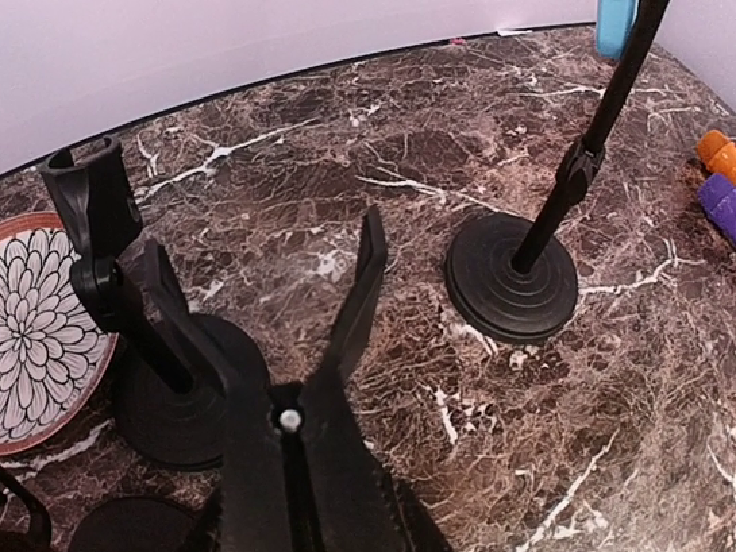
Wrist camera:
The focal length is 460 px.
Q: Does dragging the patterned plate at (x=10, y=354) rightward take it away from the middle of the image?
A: no
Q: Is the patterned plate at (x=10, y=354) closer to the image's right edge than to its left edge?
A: no
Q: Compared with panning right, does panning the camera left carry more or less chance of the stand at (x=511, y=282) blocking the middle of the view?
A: less
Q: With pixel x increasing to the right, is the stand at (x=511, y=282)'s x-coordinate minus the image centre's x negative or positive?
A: positive
